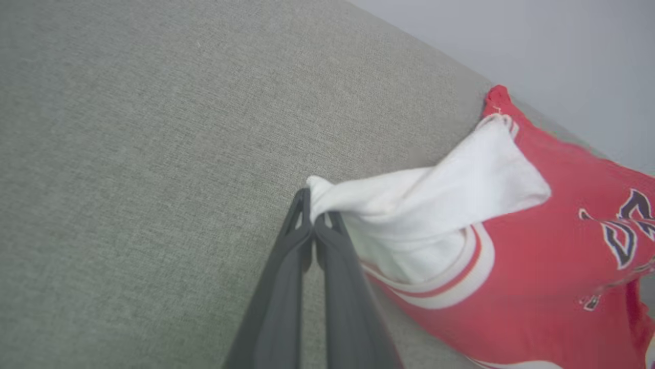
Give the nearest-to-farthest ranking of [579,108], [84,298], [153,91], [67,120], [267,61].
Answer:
[84,298], [67,120], [153,91], [267,61], [579,108]

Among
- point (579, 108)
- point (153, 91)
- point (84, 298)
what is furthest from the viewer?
point (579, 108)

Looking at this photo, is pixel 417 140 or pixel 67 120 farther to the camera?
pixel 417 140

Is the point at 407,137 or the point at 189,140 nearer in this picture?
the point at 189,140

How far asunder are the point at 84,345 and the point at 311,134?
6.96 inches

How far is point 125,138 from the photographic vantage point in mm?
152

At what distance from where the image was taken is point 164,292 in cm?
12.9

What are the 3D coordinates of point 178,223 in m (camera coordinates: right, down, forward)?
(-0.085, 0.027, 0.143)

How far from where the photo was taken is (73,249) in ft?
0.401

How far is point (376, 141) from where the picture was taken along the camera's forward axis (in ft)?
0.719

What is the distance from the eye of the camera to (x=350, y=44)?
0.924 feet

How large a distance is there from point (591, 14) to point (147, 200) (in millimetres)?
733

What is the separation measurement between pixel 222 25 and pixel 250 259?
211mm

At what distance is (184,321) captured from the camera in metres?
0.128

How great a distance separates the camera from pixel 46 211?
124 millimetres

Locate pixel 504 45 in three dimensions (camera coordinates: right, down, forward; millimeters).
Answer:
(359, -265, 487)

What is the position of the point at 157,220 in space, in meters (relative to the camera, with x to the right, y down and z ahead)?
(-0.095, 0.025, 0.140)

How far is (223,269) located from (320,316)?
0.207 feet

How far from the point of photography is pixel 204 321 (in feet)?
0.428

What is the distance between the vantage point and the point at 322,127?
0.677 feet

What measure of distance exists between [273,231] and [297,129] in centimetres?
8.3

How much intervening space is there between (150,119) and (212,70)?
2.52 inches

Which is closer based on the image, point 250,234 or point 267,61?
point 250,234
